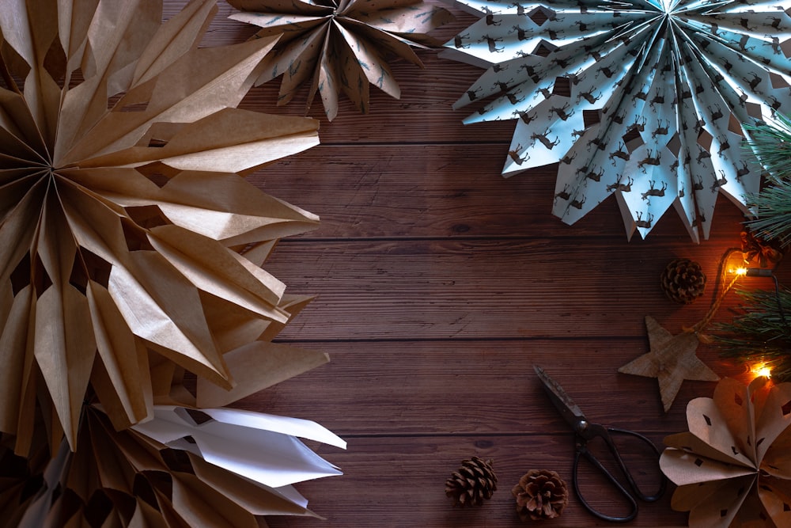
Estimate the camera's range to the pine cone at (540, 495). (Unit: millimeters) No need to be exact.

879 mm

What's the as-the-crow-flies distance from the scissors at (583, 450) to the pine cone at (540, 495) in millimeters? No need to be exact.

67 mm

How much is the distance from the scissor blade at (561, 400) to the spot at (648, 5) in millimeters? No need to be exact.

382 mm

